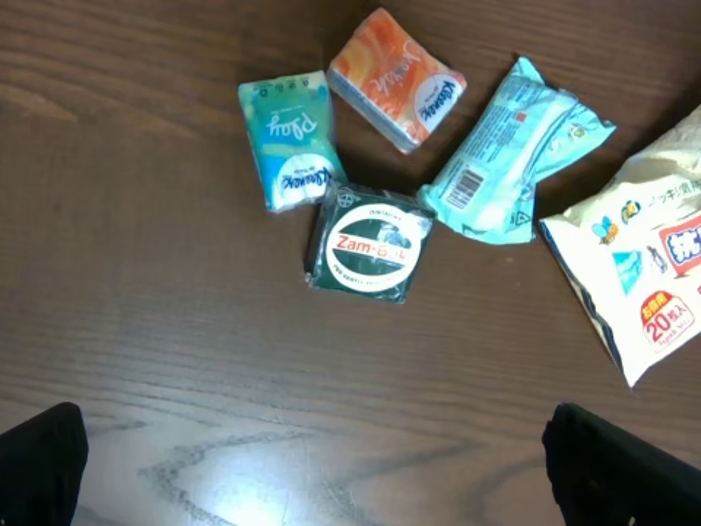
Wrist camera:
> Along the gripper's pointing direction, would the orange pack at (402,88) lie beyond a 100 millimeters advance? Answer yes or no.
Yes
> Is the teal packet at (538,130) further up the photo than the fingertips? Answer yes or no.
Yes
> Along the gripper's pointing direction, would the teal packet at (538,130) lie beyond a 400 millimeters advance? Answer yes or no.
No
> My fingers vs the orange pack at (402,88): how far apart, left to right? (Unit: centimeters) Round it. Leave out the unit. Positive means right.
+5
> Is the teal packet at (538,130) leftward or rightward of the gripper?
right
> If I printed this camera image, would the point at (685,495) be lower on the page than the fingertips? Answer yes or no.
Yes
